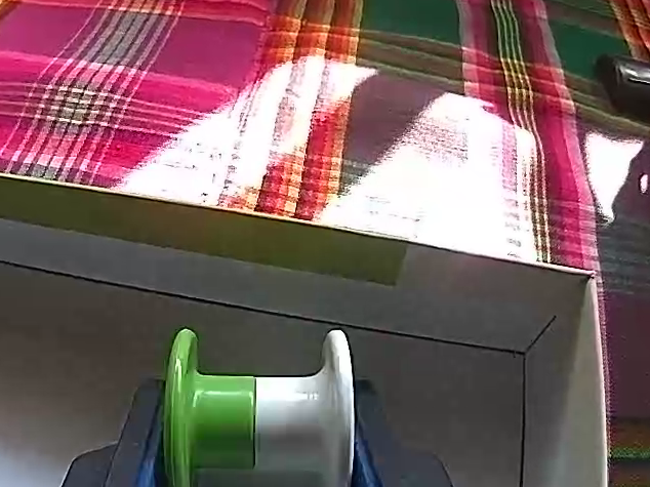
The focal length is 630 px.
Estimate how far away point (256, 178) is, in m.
0.169
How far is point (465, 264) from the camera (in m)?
0.113
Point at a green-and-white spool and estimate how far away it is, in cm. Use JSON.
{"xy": [221, 421], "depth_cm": 10.0}
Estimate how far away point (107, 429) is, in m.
0.128
